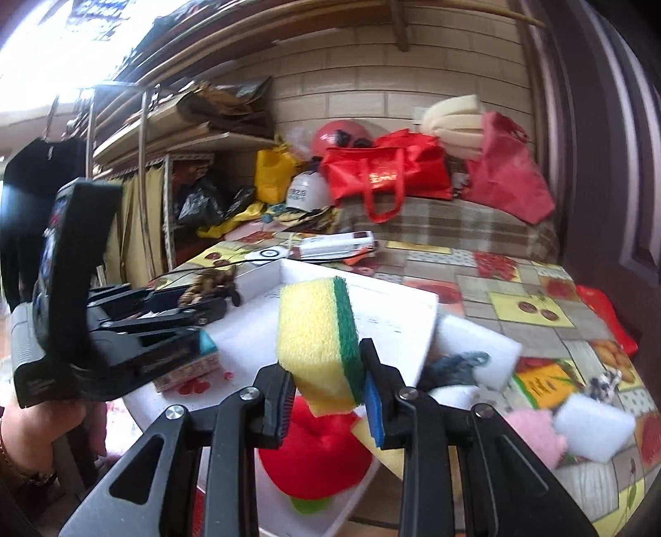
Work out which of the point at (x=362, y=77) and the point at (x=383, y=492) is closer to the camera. The point at (x=383, y=492), I think.
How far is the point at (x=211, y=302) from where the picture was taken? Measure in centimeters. It's 18.4cm away.
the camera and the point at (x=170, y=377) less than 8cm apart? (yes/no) No.
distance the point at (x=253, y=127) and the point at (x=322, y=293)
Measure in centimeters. Approximately 108.2cm.
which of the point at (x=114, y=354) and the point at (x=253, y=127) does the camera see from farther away The point at (x=253, y=127) is the farther one.
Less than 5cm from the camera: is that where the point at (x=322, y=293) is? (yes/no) No.
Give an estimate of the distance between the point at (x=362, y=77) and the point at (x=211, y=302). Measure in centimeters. Looks like 117.3cm.
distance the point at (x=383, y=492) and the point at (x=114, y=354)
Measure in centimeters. Around 17.3cm.
